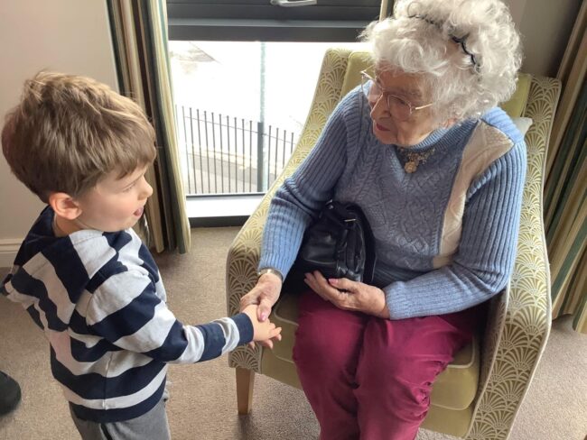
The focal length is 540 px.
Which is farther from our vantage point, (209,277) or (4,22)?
(209,277)

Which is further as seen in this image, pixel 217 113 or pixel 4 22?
pixel 217 113

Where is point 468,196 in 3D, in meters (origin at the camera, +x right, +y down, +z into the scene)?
(0.38, -0.05, 1.17)

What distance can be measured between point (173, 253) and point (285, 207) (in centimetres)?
98

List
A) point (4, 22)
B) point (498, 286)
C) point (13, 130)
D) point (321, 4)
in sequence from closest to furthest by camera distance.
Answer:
point (13, 130) → point (498, 286) → point (4, 22) → point (321, 4)

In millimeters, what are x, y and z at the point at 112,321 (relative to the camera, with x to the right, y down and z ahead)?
(-279, 157, 838)

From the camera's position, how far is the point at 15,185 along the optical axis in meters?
1.92

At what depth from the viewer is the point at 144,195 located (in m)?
0.89

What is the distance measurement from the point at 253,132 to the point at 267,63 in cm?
32

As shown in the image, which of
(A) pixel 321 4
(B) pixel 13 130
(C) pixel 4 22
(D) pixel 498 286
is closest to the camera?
(B) pixel 13 130

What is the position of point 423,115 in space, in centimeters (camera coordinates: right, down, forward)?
(27, -21, 112)

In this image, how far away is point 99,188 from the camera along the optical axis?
817 mm

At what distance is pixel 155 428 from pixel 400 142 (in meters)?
0.77

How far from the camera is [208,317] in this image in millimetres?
1862

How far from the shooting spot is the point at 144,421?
40.5 inches

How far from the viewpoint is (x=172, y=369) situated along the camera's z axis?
5.55ft

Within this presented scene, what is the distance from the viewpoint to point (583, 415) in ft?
5.30

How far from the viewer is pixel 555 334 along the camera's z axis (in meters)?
1.90

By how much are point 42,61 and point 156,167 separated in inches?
19.4

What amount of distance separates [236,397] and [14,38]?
128 centimetres

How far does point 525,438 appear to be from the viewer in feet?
5.04

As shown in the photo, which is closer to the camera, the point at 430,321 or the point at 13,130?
the point at 13,130

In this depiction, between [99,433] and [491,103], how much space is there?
3.32 feet
